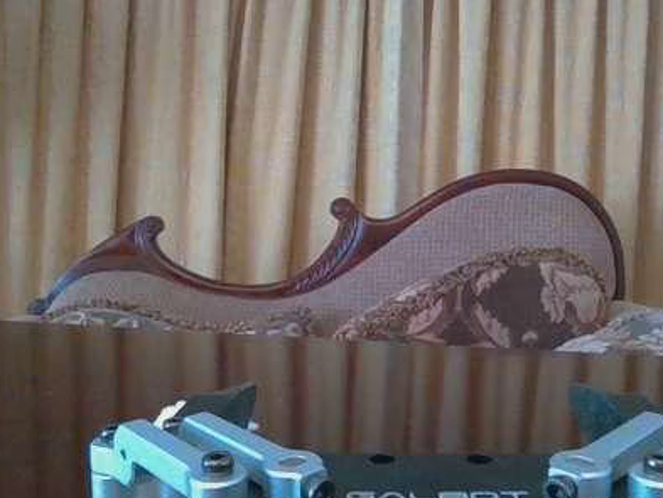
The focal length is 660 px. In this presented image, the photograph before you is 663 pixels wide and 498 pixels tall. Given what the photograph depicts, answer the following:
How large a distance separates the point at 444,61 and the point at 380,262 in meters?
0.933

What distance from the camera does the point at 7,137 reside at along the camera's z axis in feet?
8.340

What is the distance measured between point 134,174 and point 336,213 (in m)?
0.973

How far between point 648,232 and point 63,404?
232.4cm

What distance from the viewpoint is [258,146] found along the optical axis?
8.145 feet

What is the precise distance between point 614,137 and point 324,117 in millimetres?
1070

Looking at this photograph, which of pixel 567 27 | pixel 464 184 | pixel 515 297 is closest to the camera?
pixel 515 297

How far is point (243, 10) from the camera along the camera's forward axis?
244.1 cm

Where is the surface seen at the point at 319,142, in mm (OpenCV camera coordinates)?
(-40, -392, 2445)

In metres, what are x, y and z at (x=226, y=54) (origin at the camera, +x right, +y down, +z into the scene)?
(-0.378, -0.710, 2.441)

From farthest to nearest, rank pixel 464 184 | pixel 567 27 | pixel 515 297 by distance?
pixel 567 27 > pixel 464 184 > pixel 515 297

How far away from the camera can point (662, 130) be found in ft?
7.660

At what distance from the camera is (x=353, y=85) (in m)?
2.396

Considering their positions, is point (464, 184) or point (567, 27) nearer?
point (464, 184)

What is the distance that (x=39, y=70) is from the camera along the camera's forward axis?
2.515 m

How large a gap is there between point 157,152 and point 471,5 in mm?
1277

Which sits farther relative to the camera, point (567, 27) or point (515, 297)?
point (567, 27)

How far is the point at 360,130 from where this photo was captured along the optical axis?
7.910 ft

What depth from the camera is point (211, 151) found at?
8.047ft

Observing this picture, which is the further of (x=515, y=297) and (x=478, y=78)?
(x=478, y=78)

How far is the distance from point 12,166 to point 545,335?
203.6 cm

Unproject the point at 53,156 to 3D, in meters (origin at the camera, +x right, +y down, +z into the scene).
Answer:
(-1.032, -0.347, 2.535)

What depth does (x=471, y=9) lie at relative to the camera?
7.760ft
